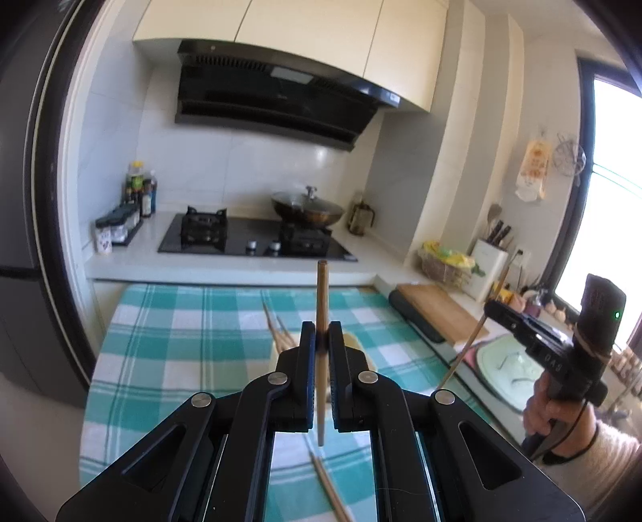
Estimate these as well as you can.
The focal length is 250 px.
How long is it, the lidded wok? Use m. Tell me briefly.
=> Probably 0.30 meters.
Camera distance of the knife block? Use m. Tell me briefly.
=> Somewhere near 0.87 meters.
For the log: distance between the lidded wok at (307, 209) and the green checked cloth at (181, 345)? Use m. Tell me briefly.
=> roughly 0.64 meters
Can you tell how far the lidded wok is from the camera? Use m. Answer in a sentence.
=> That's 0.91 meters.
